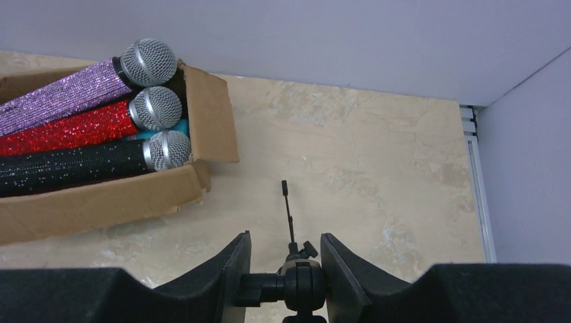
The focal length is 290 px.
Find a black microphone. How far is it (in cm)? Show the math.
Position in the image: (42, 171)
Edges: (91, 145), (97, 181)
Span in the image = sqrt((97 - 91)**2 + (181 - 145)**2) = 36 px
Actual span ~ 3.9 cm
Depth = focal length * actual span / span in the image = 290 * 3.9 / 36 = 31.4 cm
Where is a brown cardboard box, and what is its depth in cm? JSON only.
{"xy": [68, 211], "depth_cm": 30.6}
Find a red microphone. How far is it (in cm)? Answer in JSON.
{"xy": [151, 112], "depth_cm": 31.2}
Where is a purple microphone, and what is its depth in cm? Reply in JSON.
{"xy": [143, 68], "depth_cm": 30.7}
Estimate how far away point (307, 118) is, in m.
0.497
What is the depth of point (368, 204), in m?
0.458
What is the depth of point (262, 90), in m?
0.507
